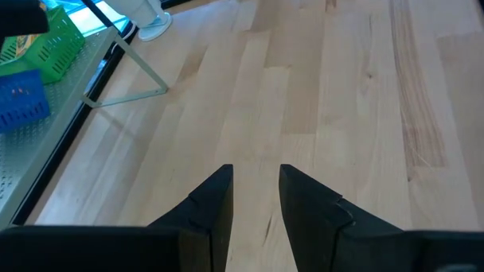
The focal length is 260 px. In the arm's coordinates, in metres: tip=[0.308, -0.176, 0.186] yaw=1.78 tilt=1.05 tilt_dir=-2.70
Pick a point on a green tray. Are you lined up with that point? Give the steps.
Green tray: at (49, 56)
Spot straight below the gripper: (316, 262)
Gap right in the picture ≈ -0.295 m
Gap up in the picture ≈ 0.254 m
Picture right, in the arm's axes = (cos(yaw), sin(yaw)) = (cos(1.78), sin(1.78)) = (-0.208, 0.978)
Picture up, in the arm's axes = (-sin(yaw), cos(yaw)) = (-0.978, -0.208)
Move = gap right × picture right + gap up × picture up = -0.295 × (-0.208, 0.978) + 0.254 × (-0.978, -0.208) = (-0.187, -0.341) m
Target = tip + move = (0.308, -0.176) + (-0.187, -0.341) = (0.121, -0.517) m
Length of the move = √((-0.187)² + (-0.341)²) = 0.389 m
Lined up (within 0.02 m)? 0.389 ≥ 0.02, so no
